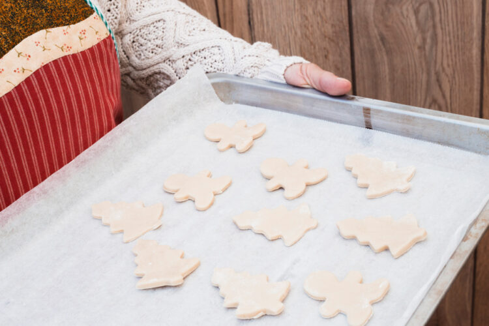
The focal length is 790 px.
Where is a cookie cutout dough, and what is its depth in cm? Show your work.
Location: (384, 233)
Opposite edges: (338, 227), (426, 237)
Size in pixels = √((426 − 338)² + (237 − 227)²) = 89 px
True size ≈ 8.5 cm
Depth = focal length × true size / size in pixels = 790 × 8.5 / 89 = 75.4 cm
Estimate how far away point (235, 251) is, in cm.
78.3
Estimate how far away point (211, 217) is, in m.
0.829
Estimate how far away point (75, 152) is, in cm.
89.4
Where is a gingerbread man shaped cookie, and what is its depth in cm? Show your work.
Location: (291, 176)
Opposite edges: (261, 173), (325, 178)
Size in pixels = √((325 − 261)² + (178 − 173)²) = 64 px
True size ≈ 6.9 cm
Depth = focal length × true size / size in pixels = 790 × 6.9 / 64 = 85.2 cm
